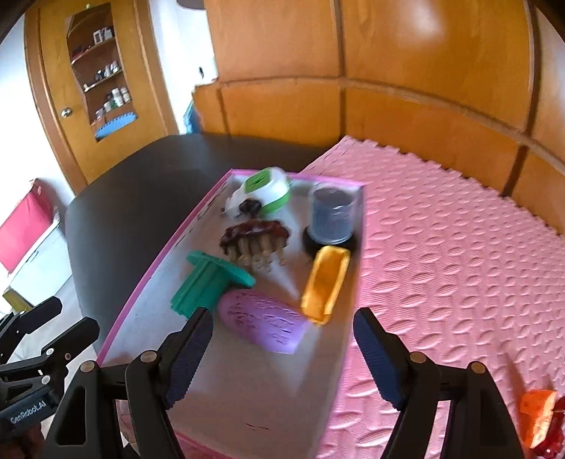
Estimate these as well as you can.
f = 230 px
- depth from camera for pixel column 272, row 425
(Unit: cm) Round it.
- 12 cm
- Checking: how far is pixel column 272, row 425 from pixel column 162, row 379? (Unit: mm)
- 111 mm
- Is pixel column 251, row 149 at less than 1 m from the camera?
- yes
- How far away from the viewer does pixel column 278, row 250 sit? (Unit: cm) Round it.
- 19 cm
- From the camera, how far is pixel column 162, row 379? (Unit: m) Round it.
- 0.06 m
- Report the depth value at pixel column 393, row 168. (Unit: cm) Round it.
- 35 cm
